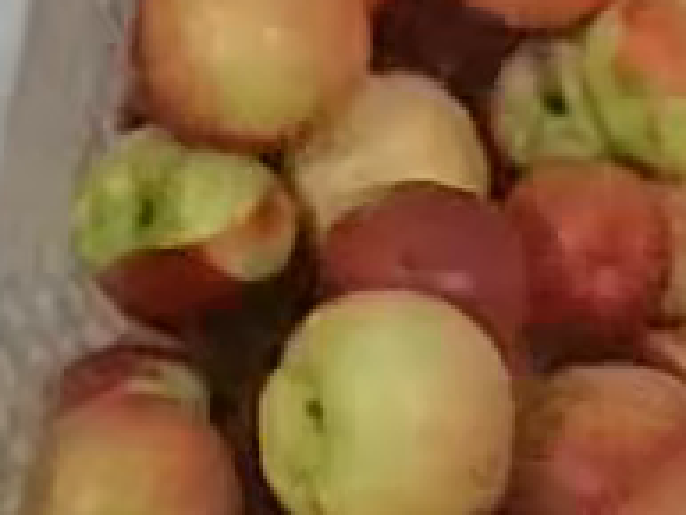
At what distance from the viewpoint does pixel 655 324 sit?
70.9 centimetres

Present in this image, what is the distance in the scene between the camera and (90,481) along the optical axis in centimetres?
60.9

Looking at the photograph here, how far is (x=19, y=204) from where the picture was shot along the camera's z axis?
0.652 meters

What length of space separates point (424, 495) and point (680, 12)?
0.190 m

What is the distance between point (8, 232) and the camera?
64.3 cm

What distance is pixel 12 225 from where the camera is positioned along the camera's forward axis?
2.125ft

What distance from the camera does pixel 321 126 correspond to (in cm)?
66.7

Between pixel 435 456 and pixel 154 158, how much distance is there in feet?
0.462

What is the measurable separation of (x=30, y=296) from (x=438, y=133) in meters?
0.137

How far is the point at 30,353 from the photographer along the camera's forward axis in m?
0.667

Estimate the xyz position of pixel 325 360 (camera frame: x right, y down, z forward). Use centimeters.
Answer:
(-0.5, 2.8, 60.3)

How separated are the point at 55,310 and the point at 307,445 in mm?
123

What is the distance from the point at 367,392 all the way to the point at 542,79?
0.201 meters

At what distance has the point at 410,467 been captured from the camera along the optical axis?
59.3 centimetres

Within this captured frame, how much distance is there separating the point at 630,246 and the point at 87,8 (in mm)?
186

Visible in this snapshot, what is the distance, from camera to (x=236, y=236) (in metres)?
0.677

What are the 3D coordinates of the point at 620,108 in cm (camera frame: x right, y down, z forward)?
(9.1, -4.9, 71.6)

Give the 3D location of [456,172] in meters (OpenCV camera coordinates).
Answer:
(0.036, -0.027, 0.702)
